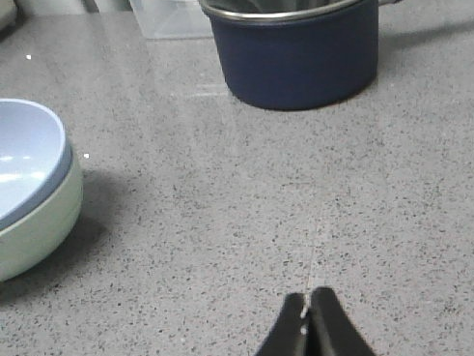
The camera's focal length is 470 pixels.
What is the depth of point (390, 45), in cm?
52.6
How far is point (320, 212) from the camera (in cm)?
33.8
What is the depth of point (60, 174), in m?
0.299
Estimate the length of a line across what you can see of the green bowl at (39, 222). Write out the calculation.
Actual size ≈ 11.0 cm
Opposite edges: (41, 104), (41, 260)
Apparent size = 260 − 104 = 156 px
